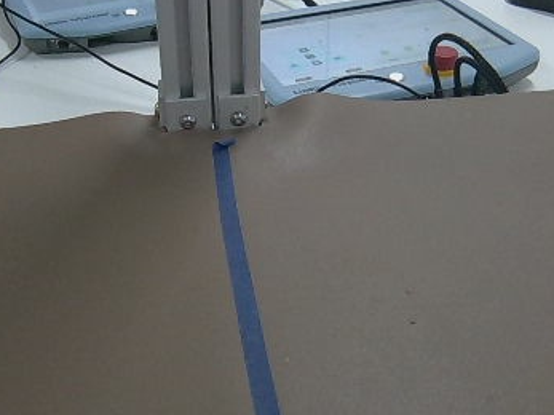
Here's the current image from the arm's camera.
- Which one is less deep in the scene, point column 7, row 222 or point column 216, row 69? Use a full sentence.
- When point column 7, row 222 and point column 216, row 69 are compared by distance to the camera, the closer is point column 7, row 222.
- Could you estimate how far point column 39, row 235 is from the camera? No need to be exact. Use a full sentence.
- The estimated depth of point column 39, row 235 from the camera is 0.40 m.
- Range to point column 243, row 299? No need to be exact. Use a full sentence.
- Point column 243, row 299 lies at roughly 0.36 m from the camera.
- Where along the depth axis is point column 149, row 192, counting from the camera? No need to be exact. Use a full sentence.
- The distance from the camera to point column 149, row 192 is 0.43 m.
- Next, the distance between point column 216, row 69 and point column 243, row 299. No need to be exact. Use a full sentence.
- The estimated distance from point column 243, row 299 to point column 216, row 69 is 0.18 m.
